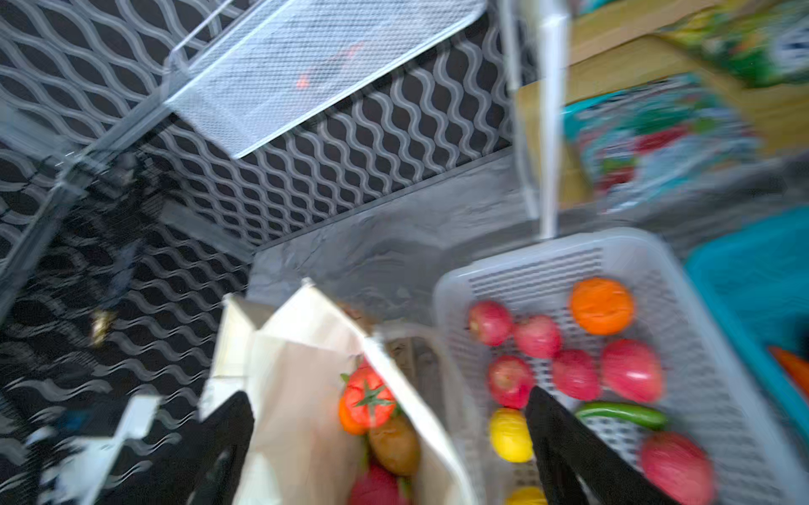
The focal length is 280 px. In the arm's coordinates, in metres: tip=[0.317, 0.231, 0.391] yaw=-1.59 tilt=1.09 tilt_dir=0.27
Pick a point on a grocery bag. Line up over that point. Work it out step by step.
Grocery bag: pixel (285, 353)
Where the gripper would land: (515, 423)
Error right in the picture ≈ -0.234 m
Error up in the picture ≈ 0.072 m
Picture right, in the arm's axes = (cos(yaw), sin(yaw)) = (cos(-1.59), sin(-1.59)) = (-0.019, -1.000)
Picture up, in the arm's axes = (-sin(yaw), cos(yaw)) = (1.000, -0.019)
Move = error right × picture right + error up × picture up = -0.234 × (-0.019, -1.000) + 0.072 × (1.000, -0.019) = (0.076, 0.233) m
Goal = tip + move = (0.317, 0.231) + (0.076, 0.233) = (0.393, 0.464) m
Length of the move = √(0.076² + 0.233²) = 0.245 m
Lined up already (within 0.02 m)? 0.245 ≥ 0.02, so no
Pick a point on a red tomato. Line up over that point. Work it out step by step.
Red tomato: pixel (369, 397)
Where the gripper would land: (515, 423)
Error right in the picture ≈ -0.181 m
Error up in the picture ≈ 0.032 m
Picture right, in the arm's axes = (cos(yaw), sin(yaw)) = (cos(-1.59), sin(-1.59)) = (-0.019, -1.000)
Picture up, in the arm's axes = (-sin(yaw), cos(yaw)) = (1.000, -0.019)
Move = error right × picture right + error up × picture up = -0.181 × (-0.019, -1.000) + 0.032 × (1.000, -0.019) = (0.035, 0.180) m
Goal = tip + move = (0.317, 0.231) + (0.035, 0.180) = (0.352, 0.411) m
Length of the move = √(0.035² + 0.180²) = 0.183 m
Lined up already (within 0.02 m)? 0.183 ≥ 0.02, so no
